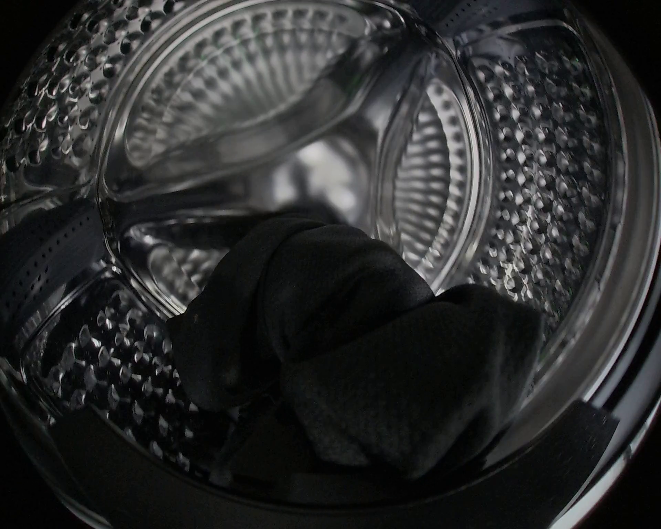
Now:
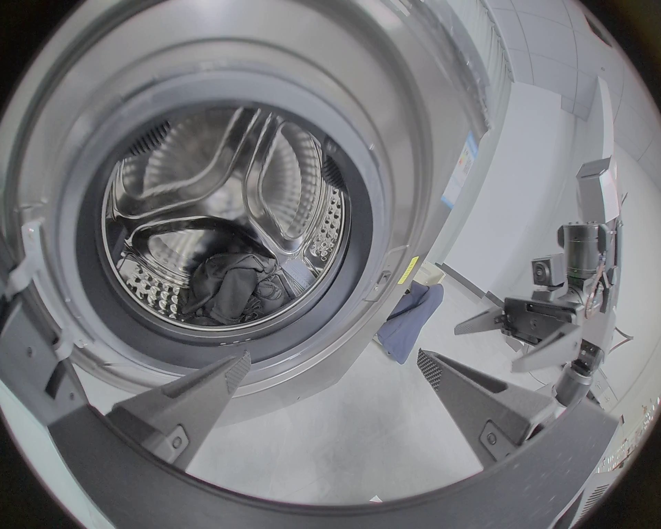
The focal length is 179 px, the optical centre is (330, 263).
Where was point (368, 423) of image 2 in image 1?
out of view
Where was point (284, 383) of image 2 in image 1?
out of view
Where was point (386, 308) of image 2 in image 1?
out of view
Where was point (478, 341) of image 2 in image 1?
out of view
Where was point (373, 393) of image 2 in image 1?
out of view
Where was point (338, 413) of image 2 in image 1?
out of view
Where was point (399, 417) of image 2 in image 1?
out of view
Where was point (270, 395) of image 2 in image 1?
out of view
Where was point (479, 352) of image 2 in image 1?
out of view
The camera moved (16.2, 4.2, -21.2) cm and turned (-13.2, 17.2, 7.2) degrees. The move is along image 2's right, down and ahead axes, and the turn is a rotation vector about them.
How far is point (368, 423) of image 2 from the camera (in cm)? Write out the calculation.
Same point in image 1: out of view, so can't triangulate
Depth ≈ 43.5 cm
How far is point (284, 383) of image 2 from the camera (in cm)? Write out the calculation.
Same point in image 1: out of view, so can't triangulate
Depth ≈ 29.0 cm
